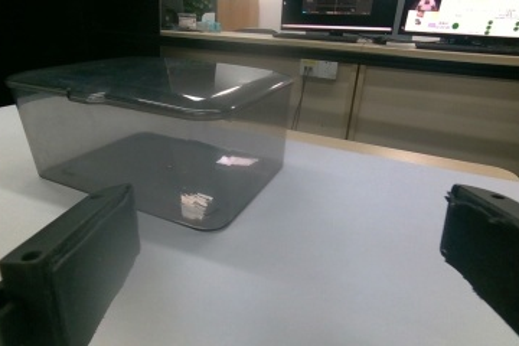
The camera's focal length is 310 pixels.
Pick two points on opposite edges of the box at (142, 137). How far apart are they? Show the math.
Actual size ≈ 25.7 cm
Edge pixels: (21, 123), (283, 155)
Apparent size = √((283 - 21)² + (155 - 123)²) = 264 px
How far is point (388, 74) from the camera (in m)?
1.366
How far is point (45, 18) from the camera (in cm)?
126.5
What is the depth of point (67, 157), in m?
0.287
